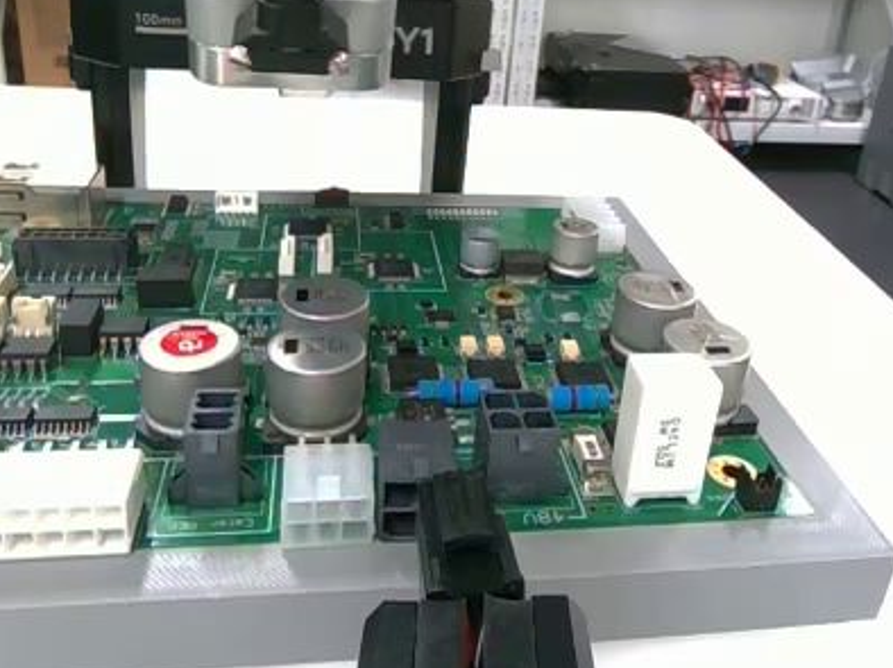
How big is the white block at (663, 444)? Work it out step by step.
Real size ≈ 2.5 cm
Opposite edges: (656, 496), (677, 355)
Apparent size = √((677 − 656)² + (496 − 355)²) = 143 px
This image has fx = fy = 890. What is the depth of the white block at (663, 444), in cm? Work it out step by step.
Distance from the camera = focal length × real size / apparent size = 890 × 2.5 / 143 = 15.6 cm
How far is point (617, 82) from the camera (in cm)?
268.2
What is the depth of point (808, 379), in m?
0.488
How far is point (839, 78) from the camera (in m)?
2.931
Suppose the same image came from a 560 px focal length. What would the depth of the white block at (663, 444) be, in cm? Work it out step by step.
Distance from the camera = focal length × real size / apparent size = 560 × 2.5 / 143 = 9.8 cm
